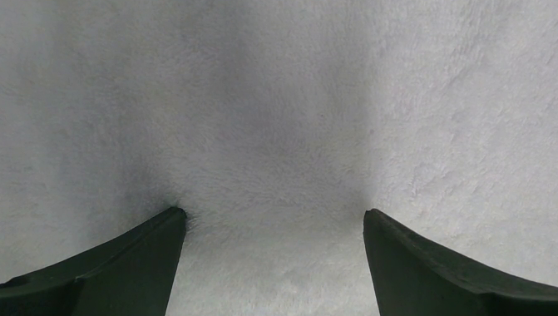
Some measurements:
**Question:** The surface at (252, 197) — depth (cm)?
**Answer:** 15.3

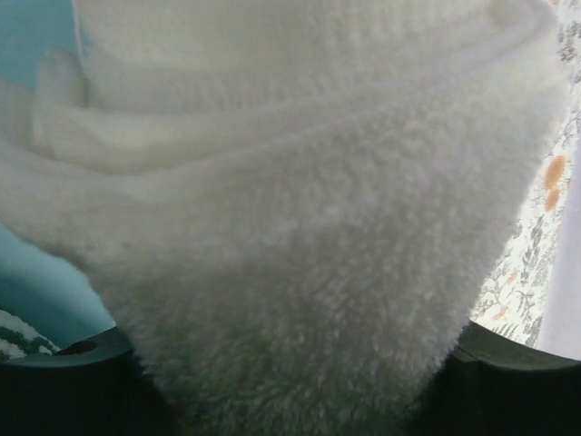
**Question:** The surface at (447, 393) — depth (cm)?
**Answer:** 6.5

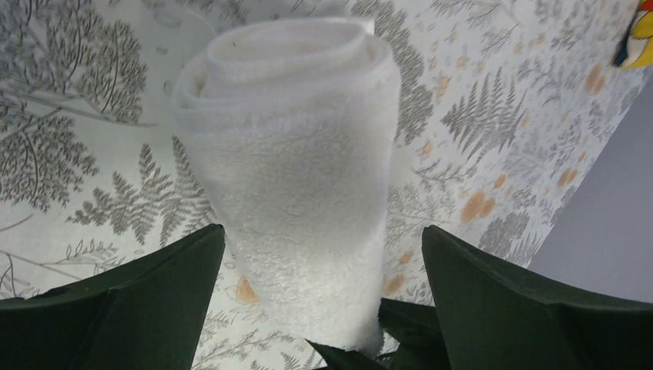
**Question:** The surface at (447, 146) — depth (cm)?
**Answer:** 33.2

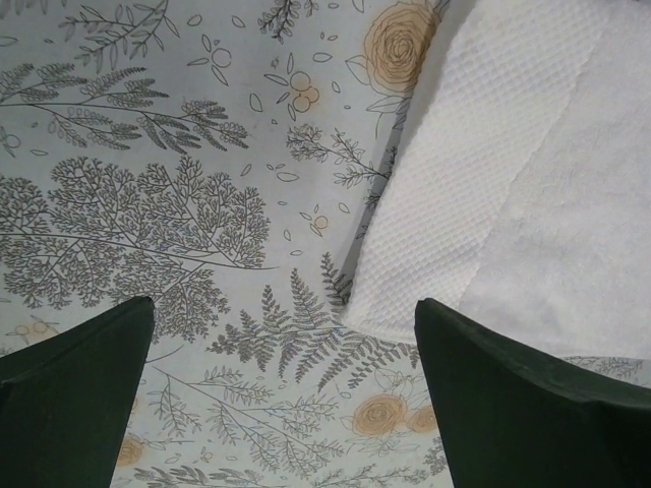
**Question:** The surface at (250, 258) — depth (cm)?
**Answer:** 23.3

